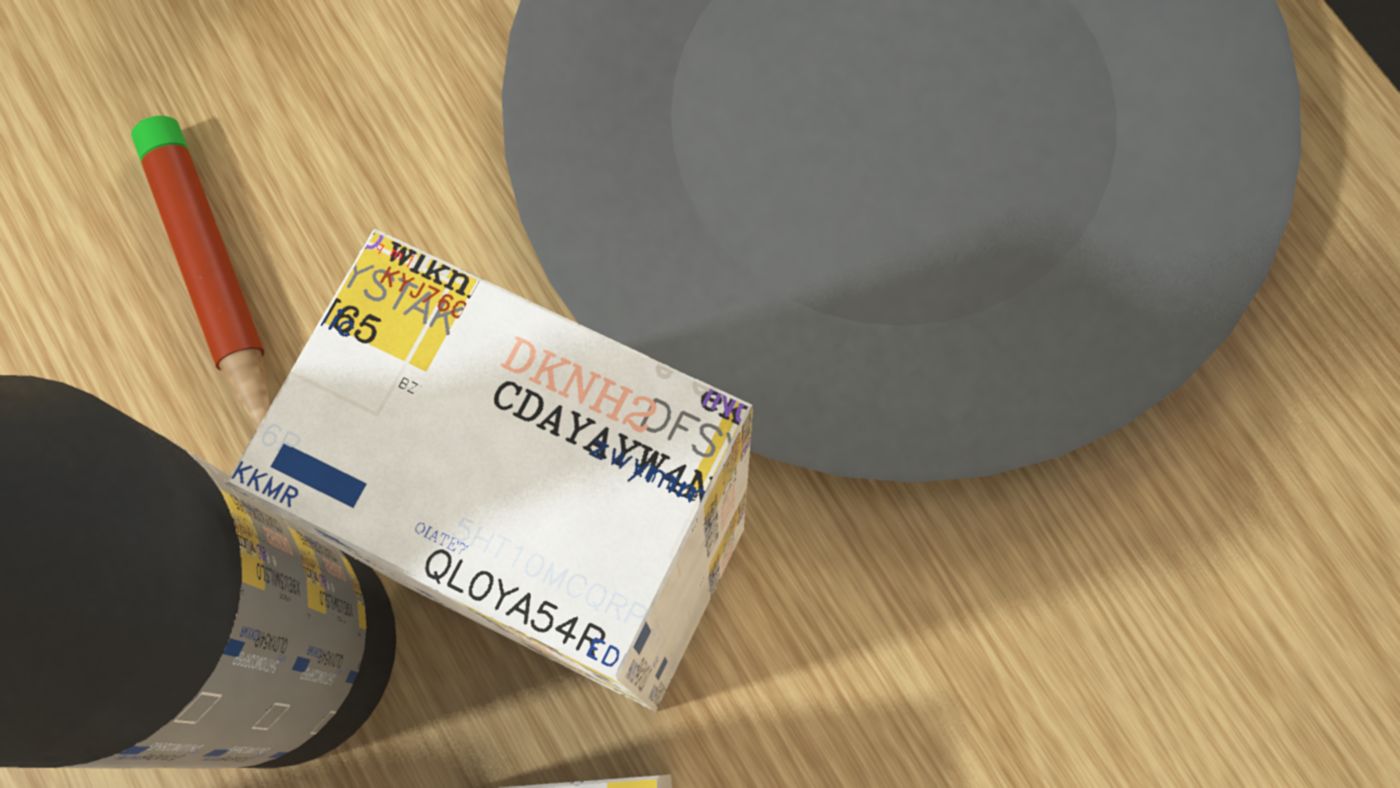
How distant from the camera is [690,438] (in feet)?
0.983

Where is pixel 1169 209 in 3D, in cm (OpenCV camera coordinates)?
(15.7, -6.2, 47.5)

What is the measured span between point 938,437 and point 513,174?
0.164 m

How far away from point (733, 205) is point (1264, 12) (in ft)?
0.630

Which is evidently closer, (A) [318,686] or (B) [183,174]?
(A) [318,686]

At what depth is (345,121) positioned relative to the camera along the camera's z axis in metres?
0.500

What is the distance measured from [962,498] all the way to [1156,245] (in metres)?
0.107

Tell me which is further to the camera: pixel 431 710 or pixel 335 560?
pixel 431 710

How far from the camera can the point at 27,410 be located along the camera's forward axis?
26.1 cm

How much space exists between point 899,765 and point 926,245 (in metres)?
0.171

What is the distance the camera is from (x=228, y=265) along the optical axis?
47.5cm

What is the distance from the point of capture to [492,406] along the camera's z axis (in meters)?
0.302

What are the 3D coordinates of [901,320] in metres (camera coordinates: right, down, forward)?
(0.067, -0.025, 0.473)

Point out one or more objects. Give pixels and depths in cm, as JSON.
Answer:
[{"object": "box", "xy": [508, 466], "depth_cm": 29.9}]

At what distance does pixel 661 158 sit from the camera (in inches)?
19.22

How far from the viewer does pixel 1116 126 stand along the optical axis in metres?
0.490

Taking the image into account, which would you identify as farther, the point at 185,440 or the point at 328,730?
the point at 185,440

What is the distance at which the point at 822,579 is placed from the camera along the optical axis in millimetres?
456
